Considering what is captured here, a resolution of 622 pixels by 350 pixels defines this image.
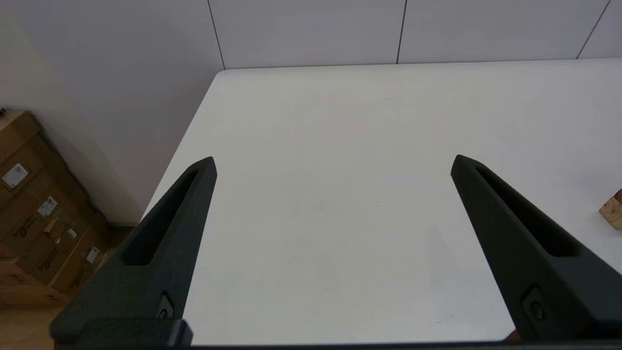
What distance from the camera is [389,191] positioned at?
0.431m

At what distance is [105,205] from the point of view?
1.195 m

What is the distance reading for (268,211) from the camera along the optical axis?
0.412m

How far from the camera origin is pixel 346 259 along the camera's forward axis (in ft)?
1.179

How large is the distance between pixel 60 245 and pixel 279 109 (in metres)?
0.973

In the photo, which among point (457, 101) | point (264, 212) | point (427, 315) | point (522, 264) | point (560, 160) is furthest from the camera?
point (457, 101)

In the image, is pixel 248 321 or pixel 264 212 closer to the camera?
pixel 248 321

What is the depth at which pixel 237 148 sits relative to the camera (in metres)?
0.510

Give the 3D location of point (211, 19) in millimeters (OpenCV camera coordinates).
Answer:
(-221, -338, 659)

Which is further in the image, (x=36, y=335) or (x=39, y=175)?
(x=36, y=335)

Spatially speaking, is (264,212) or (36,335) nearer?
(264,212)

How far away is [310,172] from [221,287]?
7.96 inches

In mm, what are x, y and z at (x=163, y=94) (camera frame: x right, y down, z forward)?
(-390, -217, 798)

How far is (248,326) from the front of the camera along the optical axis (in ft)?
1.012

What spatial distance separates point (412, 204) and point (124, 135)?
2.834 ft

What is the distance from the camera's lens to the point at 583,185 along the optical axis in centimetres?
43.1

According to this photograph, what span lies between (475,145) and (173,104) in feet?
2.362

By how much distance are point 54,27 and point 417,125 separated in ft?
2.658

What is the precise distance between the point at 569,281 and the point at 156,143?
3.322 feet

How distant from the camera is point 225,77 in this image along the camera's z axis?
2.278 feet

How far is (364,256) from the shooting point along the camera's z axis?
14.21 inches

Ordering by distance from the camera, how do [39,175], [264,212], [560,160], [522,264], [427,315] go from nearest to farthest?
1. [522,264]
2. [427,315]
3. [264,212]
4. [560,160]
5. [39,175]

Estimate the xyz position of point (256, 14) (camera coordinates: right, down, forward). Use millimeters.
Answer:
(-122, -341, 646)
